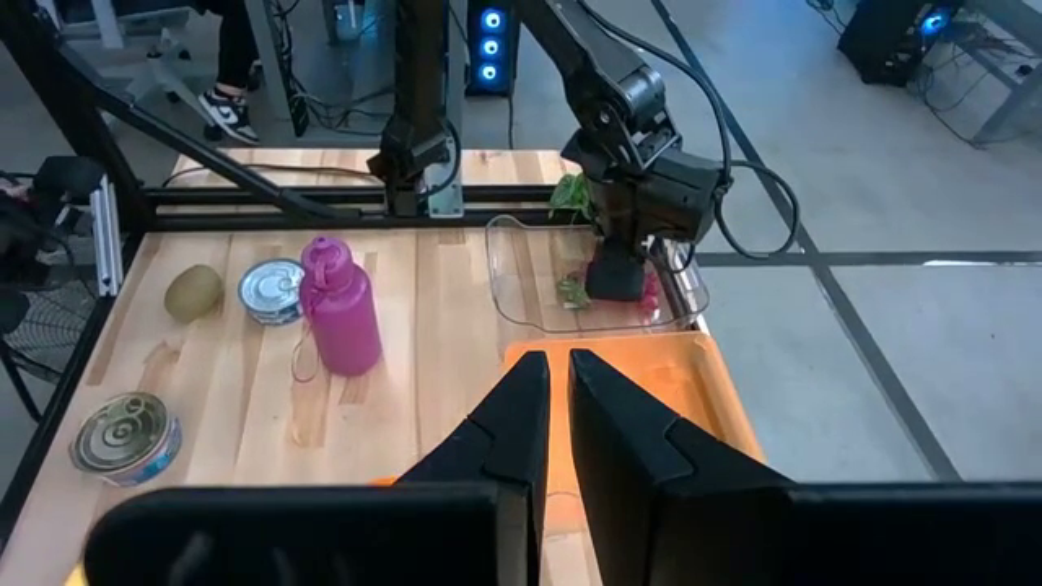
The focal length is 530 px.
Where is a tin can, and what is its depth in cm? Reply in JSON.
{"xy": [124, 446], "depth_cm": 51.3}
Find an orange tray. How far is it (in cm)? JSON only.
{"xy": [671, 363], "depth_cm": 66.9}
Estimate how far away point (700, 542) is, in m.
0.050
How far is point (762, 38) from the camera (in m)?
3.217
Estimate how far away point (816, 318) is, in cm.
184.3
